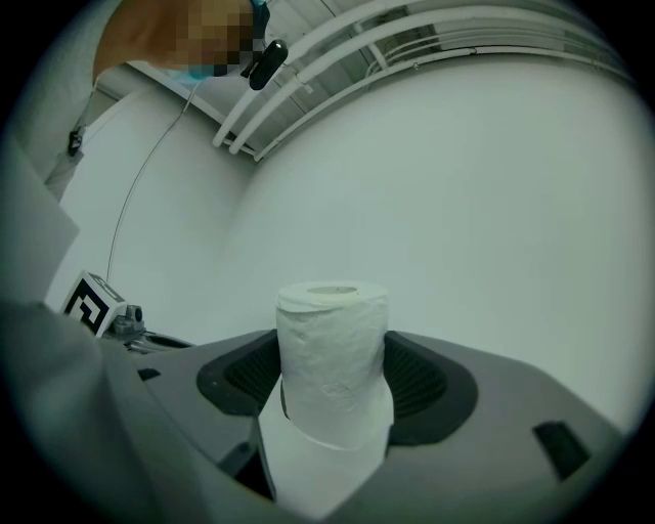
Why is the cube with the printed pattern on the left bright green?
It's actually black and white.

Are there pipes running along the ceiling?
Yes, several white pipes run along the ceiling.

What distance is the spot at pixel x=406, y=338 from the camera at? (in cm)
7.1

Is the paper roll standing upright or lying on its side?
Standing upright.

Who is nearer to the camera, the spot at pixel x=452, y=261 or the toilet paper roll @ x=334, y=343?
toilet paper roll @ x=334, y=343

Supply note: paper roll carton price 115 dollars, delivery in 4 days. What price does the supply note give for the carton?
115 dollars.

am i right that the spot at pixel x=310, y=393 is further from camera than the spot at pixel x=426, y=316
No.

